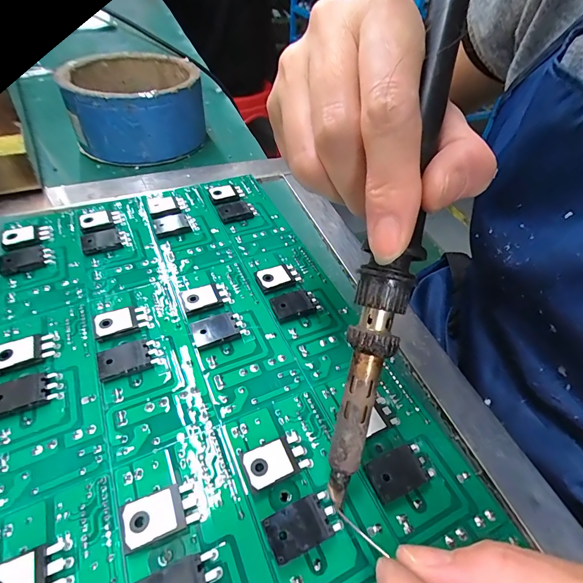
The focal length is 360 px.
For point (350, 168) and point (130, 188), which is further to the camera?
point (130, 188)

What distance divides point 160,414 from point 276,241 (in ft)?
0.42

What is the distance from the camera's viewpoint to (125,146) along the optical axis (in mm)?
321

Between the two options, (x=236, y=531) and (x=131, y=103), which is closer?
(x=236, y=531)

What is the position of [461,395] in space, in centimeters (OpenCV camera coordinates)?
(9.1, 5.5, 19.5)

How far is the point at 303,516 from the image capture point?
0.13 m

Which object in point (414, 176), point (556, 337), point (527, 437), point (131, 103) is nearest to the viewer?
point (414, 176)

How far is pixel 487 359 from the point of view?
24.1 centimetres

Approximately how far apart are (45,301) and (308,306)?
0.472 feet

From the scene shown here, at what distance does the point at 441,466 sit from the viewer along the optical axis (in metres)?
0.15

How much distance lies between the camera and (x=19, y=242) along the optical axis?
0.22 metres

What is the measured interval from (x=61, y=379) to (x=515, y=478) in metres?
0.21

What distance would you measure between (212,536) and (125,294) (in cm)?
13.0

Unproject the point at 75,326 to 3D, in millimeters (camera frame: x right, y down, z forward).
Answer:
(-111, 18, 187)

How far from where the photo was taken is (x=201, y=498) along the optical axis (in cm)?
13.5

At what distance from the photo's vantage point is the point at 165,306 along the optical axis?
199 millimetres

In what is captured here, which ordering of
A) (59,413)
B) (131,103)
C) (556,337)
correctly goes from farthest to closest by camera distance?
(131,103) → (556,337) → (59,413)

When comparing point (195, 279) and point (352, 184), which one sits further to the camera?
point (195, 279)

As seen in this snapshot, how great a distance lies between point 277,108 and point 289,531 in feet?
0.53

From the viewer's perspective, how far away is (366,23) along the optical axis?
120 millimetres

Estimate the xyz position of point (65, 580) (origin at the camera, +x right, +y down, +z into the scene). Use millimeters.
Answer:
(-73, 93, 117)

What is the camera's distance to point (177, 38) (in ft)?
1.92

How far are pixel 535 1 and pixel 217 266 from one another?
0.24 meters
